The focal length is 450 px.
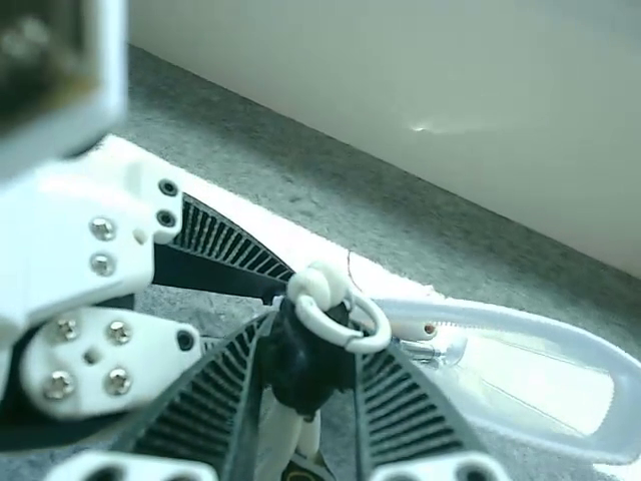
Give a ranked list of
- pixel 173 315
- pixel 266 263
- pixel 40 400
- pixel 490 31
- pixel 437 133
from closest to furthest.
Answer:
pixel 40 400
pixel 266 263
pixel 173 315
pixel 490 31
pixel 437 133

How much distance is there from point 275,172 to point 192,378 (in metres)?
0.378

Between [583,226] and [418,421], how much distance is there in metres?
0.486

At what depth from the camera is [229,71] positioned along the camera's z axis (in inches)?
21.13

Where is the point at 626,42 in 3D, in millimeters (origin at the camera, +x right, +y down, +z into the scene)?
(248, -167, 379)

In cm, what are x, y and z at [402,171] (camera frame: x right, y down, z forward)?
(8.2, -8.1, 52.6)

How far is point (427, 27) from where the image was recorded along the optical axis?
0.430 metres

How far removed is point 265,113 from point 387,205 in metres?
0.189

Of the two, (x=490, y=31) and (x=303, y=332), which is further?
(x=490, y=31)

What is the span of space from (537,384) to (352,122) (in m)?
0.329

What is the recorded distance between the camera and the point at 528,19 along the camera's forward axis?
0.397 metres

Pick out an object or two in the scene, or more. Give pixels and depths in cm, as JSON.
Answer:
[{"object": "black slider", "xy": [300, 361], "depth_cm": 10.9}]

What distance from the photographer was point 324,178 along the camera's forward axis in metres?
0.472

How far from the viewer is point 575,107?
0.425 m

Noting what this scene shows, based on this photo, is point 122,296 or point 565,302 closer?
point 122,296

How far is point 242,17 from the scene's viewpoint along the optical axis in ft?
1.612

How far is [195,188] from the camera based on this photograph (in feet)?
1.321

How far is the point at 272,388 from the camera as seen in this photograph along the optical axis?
113mm
